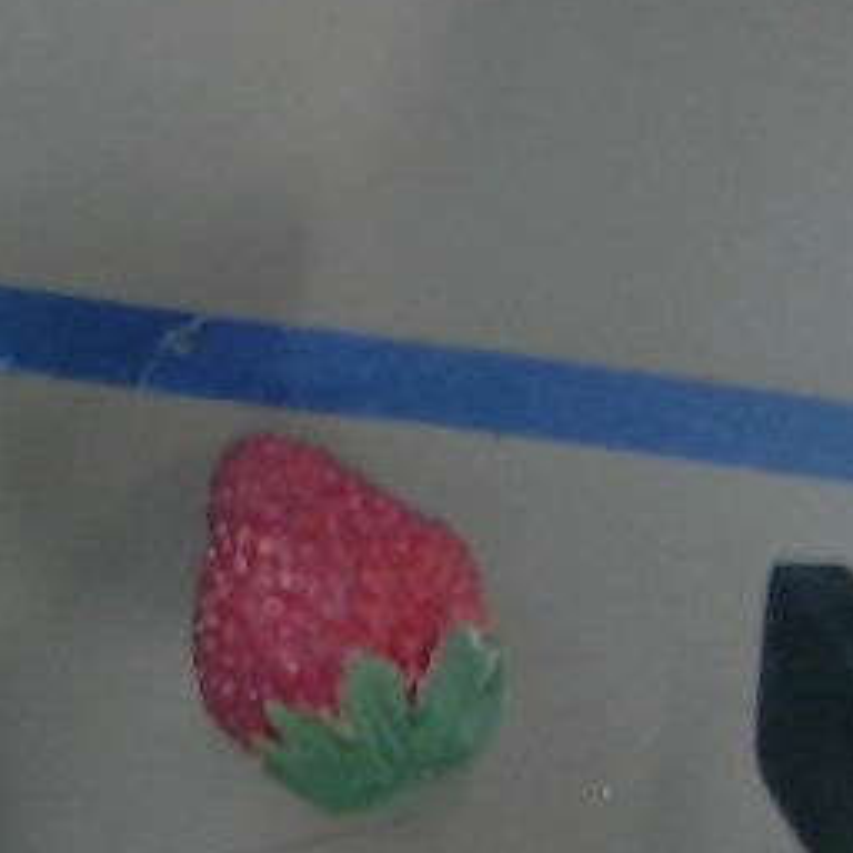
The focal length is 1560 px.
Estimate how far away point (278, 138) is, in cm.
16.6
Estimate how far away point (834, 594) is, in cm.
13.7
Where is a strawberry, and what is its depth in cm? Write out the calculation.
Pixel: (348, 661)
Opposite edges: (204, 561), (490, 731)
Size in pixels = √((490 − 204)² + (731 − 561)²) = 333 px
Physical size ≈ 3.5 cm
Depth = focal length × physical size ÷ size in pixels = 1560 × 3.5 ÷ 333 = 16.4 cm
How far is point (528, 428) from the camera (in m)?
0.179
